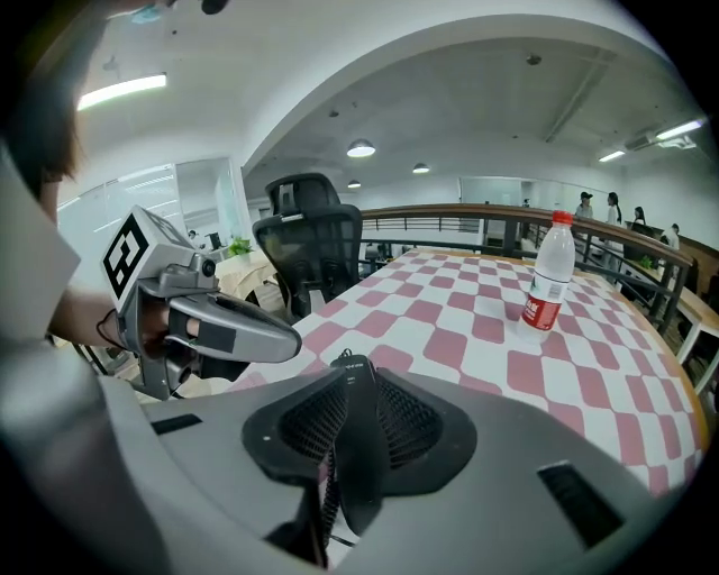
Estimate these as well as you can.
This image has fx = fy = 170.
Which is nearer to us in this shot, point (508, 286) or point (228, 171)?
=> I'd say point (508, 286).
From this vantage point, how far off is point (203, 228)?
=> Estimated at 3.294 m.
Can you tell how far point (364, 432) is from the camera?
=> Approximately 0.130 m.
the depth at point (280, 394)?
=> Point (280, 394) sits about 0.067 m away.
